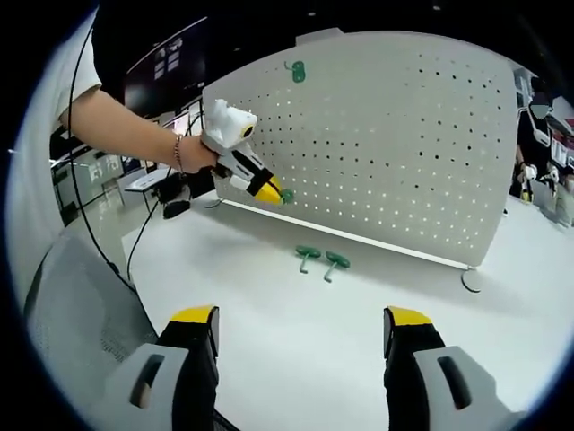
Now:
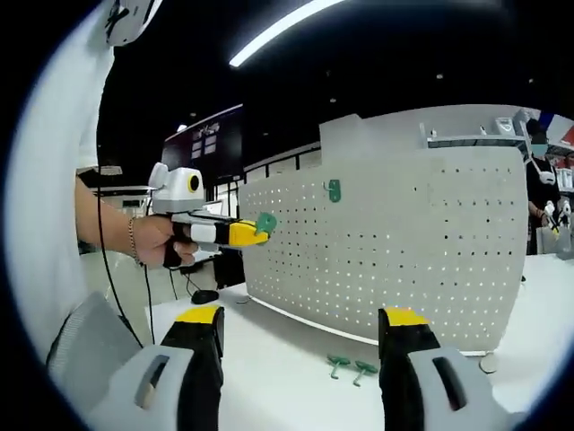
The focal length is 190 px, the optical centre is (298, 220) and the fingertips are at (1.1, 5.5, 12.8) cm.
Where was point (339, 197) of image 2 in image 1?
[303, 77]
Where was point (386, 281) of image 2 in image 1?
[355, 177]
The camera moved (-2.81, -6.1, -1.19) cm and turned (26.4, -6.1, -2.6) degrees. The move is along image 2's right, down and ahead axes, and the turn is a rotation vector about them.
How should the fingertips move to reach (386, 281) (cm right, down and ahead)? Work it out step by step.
In image 1: (355, 177)
Lens distortion: too large to triangulate
Estimated depth ≈ 30.4 cm
Right of the camera ≈ 15.8 cm
Down from the camera ≈ 11.0 cm
From the fingertips = (right, down, depth) − fingertips = (15.8, 11.0, 30.4) − (1.1, 5.5, 12.8) = (14.7, 5.5, 17.6) cm
Between the fingers? no
